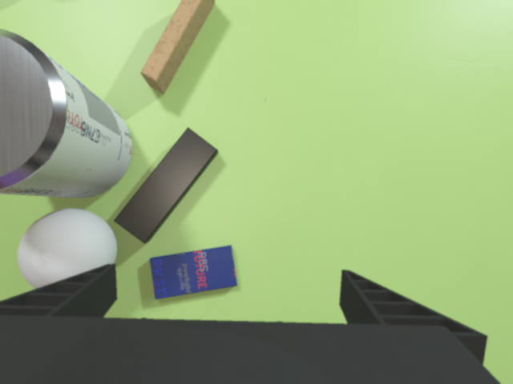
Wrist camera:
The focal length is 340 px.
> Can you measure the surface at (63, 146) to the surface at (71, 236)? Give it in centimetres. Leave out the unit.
7
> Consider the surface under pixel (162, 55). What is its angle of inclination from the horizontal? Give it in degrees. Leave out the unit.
0
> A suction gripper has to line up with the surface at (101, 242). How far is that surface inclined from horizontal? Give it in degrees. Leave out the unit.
65
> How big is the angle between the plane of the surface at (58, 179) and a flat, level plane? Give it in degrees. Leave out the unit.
90
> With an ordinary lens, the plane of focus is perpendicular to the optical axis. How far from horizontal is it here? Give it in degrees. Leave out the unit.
5
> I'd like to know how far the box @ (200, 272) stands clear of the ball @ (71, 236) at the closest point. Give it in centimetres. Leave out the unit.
2
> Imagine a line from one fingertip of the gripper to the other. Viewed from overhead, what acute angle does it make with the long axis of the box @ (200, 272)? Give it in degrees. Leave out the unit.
10
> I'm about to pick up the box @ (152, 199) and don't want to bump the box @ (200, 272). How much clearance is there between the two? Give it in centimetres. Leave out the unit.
1
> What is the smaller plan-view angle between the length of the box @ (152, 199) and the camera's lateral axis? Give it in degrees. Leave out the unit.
53
